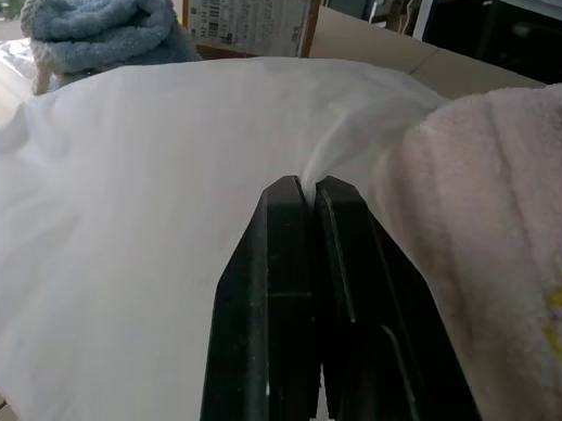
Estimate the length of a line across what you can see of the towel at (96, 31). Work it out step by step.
Real size ≈ 12.8 cm
Endpoints: (24, 34), (182, 29)
Size in pixels = √((182 - 24)² + (34 - 29)²) = 158 px
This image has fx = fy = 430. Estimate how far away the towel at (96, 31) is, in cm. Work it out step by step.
Distance = focal length · real size / size in pixels = 430 · 12.8 / 158 = 34.8 cm
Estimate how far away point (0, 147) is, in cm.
20.1
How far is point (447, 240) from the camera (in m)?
0.096
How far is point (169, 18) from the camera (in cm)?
35.1
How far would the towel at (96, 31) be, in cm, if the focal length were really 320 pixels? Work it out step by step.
Distance = focal length · real size / size in pixels = 320 · 12.8 / 158 = 25.9 cm
